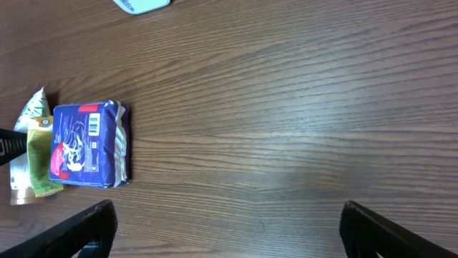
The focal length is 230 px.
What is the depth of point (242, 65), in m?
0.329
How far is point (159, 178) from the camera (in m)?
0.366
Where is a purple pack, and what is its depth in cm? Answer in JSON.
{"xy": [89, 146], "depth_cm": 35.0}
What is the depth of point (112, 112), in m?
0.356
